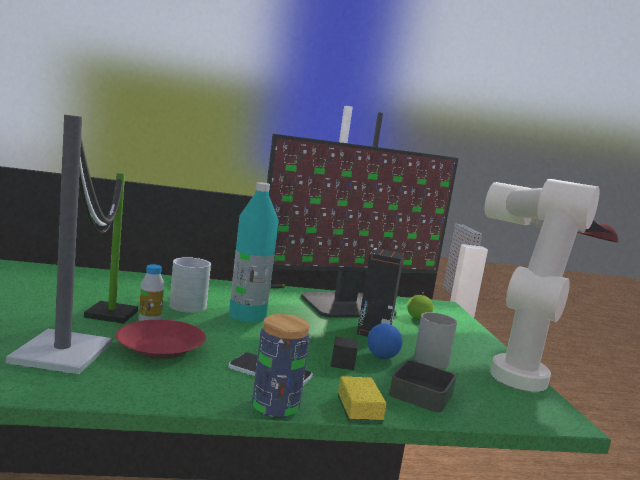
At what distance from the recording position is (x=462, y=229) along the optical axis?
456.2 centimetres

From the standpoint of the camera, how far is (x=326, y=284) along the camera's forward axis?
180.0cm

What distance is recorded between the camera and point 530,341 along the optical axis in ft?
3.580

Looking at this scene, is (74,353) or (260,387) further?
(74,353)

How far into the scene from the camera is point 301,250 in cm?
137.0

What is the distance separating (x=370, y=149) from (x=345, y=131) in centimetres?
304.6

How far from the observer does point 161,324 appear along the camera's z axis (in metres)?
1.120

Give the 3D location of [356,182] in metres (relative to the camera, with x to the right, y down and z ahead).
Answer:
(0.091, -0.144, 1.383)

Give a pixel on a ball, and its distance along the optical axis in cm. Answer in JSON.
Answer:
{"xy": [384, 341], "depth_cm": 111.5}

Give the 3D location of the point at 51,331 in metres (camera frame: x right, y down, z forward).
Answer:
(-0.498, 0.170, 1.025)

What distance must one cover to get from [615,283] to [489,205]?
5525 mm

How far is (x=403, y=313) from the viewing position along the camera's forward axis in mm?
1467

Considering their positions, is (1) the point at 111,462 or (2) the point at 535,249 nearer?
(2) the point at 535,249

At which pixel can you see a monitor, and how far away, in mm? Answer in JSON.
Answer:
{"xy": [355, 211], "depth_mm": 1402}

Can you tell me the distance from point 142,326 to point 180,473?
1004 mm

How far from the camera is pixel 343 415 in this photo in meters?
0.902

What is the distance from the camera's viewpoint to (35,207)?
1628 mm

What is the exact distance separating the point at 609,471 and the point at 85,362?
2.238 meters

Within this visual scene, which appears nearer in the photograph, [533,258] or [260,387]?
[260,387]
